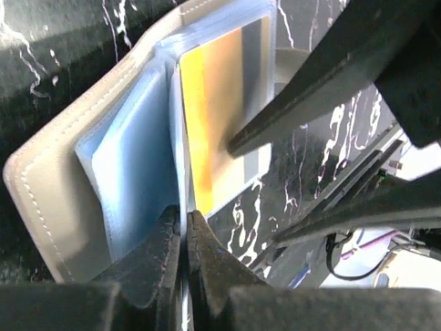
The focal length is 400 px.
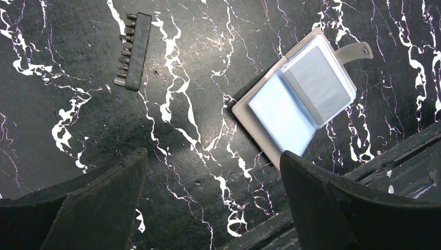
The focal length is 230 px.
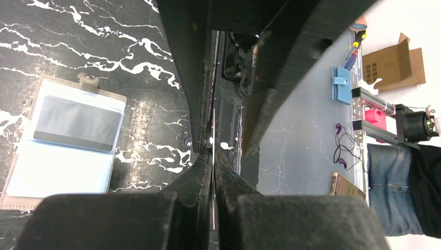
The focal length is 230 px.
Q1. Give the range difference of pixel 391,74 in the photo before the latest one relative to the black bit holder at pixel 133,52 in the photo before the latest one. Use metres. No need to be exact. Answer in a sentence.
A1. Along the optical axis, pixel 391,74 in the photo before the latest one is offset behind the black bit holder at pixel 133,52 in the photo before the latest one by 0.10 meters.

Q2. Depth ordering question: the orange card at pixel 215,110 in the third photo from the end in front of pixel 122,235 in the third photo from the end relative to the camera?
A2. no

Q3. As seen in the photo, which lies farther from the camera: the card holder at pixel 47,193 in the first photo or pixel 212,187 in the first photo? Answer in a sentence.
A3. Between the card holder at pixel 47,193 in the first photo and pixel 212,187 in the first photo, the greater distance from the camera belongs to pixel 212,187 in the first photo.

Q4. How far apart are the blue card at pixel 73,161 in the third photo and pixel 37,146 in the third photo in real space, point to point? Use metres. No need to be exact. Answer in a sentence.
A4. The distance of the blue card at pixel 73,161 in the third photo from pixel 37,146 in the third photo is about 0.04 meters.

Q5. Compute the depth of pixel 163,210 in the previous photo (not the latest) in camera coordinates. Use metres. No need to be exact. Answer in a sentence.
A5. The camera is separated from pixel 163,210 in the previous photo (not the latest) by 0.26 meters.

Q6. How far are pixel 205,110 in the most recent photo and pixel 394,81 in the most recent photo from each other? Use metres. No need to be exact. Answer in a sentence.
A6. The 3D distance between pixel 205,110 in the most recent photo and pixel 394,81 in the most recent photo comes to 2.18 meters.

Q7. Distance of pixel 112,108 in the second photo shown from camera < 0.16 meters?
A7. no

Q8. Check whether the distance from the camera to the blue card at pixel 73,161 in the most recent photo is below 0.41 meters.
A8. yes

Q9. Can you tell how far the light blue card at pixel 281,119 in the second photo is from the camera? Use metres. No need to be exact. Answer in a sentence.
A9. Relative to the camera, the light blue card at pixel 281,119 in the second photo sits at a depth of 0.26 meters.

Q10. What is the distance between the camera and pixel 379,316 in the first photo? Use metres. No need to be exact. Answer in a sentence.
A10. In camera coordinates, pixel 379,316 in the first photo has a depth of 0.03 meters.

